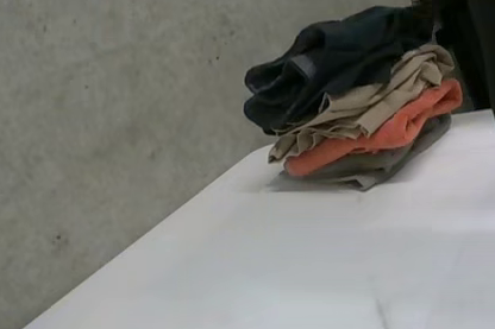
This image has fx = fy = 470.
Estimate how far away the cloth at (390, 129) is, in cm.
63.8
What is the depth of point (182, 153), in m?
0.868
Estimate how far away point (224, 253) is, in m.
0.592
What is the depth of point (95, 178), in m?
0.741
